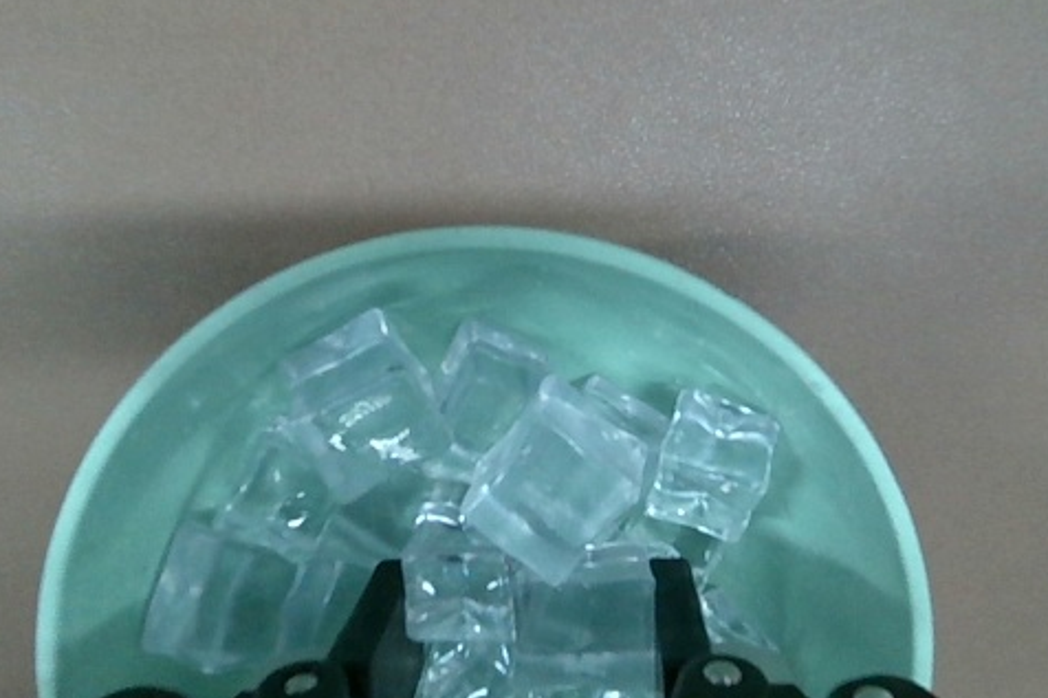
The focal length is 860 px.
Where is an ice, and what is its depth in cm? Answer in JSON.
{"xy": [718, 445], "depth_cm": 15.6}
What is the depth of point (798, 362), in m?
0.133
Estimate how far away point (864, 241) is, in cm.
17.0
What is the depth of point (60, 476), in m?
0.172
